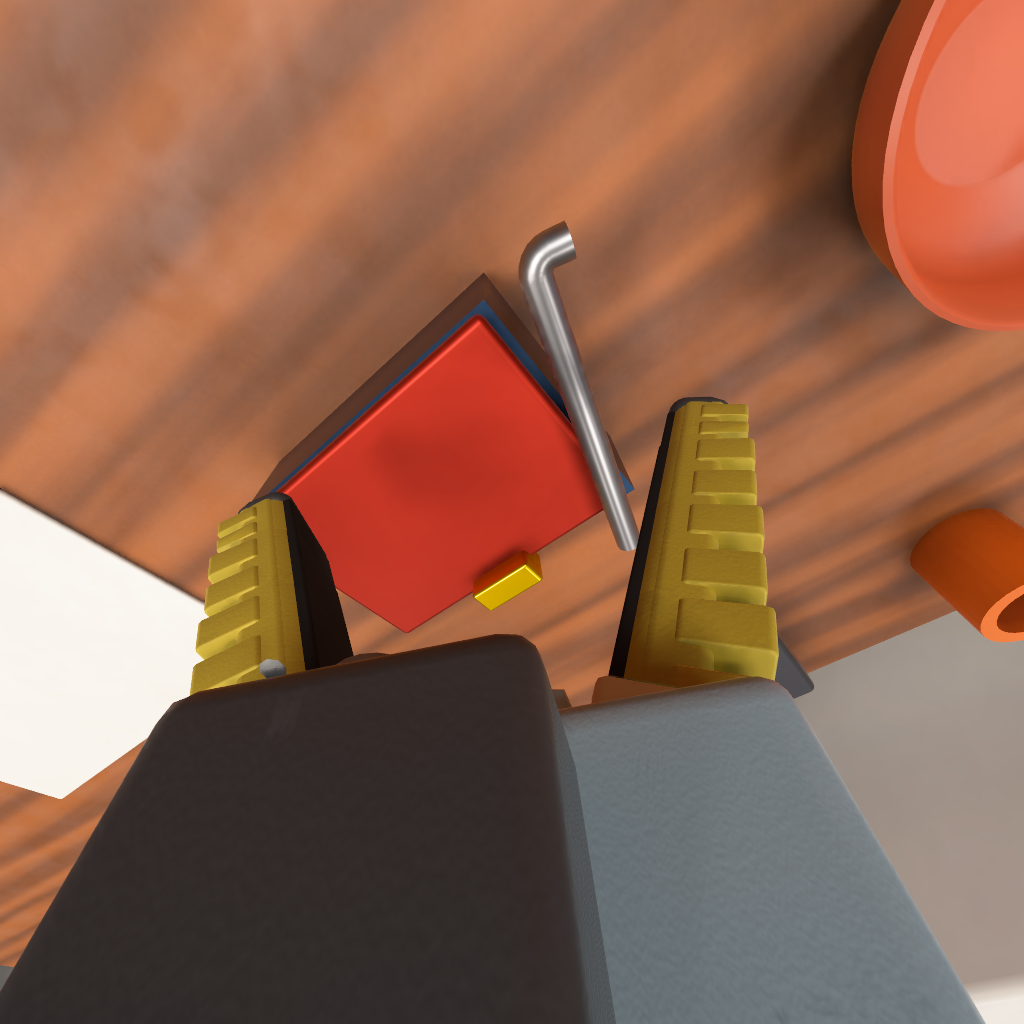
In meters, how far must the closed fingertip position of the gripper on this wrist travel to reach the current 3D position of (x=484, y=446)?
0.046

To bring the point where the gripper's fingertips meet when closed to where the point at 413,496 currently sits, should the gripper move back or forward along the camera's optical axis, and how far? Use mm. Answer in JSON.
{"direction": "forward", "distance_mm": 54}

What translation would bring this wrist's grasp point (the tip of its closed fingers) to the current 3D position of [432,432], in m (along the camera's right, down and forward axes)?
(-0.021, -0.023, 0.038)

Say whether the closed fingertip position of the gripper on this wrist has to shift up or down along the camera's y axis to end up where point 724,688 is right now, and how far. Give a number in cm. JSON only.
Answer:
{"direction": "down", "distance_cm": 2.6}

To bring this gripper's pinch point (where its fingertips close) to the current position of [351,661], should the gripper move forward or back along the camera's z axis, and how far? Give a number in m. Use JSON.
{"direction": "back", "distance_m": 0.101}

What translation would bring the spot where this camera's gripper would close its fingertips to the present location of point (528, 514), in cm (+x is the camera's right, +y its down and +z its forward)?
(1.5, 0.8, 6.3)

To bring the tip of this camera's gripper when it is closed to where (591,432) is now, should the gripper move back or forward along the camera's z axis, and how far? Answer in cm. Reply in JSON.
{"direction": "forward", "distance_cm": 1.9}

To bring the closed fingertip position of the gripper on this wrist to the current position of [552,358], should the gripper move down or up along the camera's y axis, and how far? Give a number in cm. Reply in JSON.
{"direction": "up", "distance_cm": 4.0}

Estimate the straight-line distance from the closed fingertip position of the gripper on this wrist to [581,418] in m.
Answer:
0.043

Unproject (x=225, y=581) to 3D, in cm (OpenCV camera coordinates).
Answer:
(-6.3, 1.5, 10.6)

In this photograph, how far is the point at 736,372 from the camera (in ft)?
0.761

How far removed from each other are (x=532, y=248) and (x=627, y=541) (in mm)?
110

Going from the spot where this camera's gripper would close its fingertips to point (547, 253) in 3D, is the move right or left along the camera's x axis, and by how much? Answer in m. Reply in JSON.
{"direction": "right", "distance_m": 0.018}

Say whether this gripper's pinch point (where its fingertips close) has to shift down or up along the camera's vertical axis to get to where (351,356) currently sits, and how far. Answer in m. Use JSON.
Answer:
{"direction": "up", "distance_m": 0.064}

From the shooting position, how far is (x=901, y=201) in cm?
18.1

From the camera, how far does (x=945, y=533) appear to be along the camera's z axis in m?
0.289

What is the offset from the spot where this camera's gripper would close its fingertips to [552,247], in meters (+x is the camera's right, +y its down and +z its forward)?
(0.019, -0.064, -0.013)

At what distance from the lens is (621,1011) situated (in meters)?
0.034
